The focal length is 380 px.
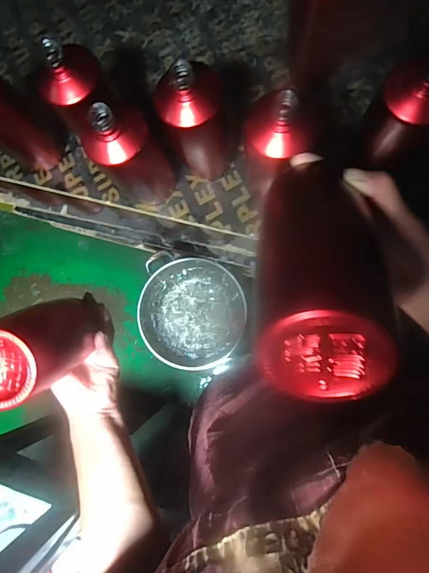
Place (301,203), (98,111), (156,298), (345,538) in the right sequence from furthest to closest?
(156,298)
(98,111)
(301,203)
(345,538)

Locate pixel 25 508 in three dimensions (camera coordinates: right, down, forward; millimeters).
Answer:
(-334, 392, 663)

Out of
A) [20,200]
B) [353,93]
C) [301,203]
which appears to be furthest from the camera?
[20,200]

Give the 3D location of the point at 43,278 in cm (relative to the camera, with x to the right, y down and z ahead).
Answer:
(-66.8, -3.2, 145.6)

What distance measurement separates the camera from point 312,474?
26.5 cm

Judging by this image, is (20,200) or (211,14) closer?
(211,14)

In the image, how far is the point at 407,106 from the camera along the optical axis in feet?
1.329

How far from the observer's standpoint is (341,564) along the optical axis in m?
0.162

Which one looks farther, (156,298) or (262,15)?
(156,298)

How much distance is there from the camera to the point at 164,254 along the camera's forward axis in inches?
47.20

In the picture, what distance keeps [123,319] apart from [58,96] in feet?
3.398

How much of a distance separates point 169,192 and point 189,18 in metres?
0.292

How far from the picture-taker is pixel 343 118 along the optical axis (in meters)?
0.574

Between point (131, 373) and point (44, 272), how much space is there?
0.513 m

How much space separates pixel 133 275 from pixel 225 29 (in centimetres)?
93.0

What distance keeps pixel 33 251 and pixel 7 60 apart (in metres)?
0.912

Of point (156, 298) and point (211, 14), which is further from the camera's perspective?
point (156, 298)

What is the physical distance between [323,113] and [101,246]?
1.015 m

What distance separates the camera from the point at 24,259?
1468 millimetres

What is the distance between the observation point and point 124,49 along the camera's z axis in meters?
0.625

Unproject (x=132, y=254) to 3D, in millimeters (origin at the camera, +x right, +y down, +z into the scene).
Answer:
(-298, -118, 1374)

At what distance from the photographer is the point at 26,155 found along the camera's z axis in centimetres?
60.1

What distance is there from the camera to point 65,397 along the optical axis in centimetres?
45.2
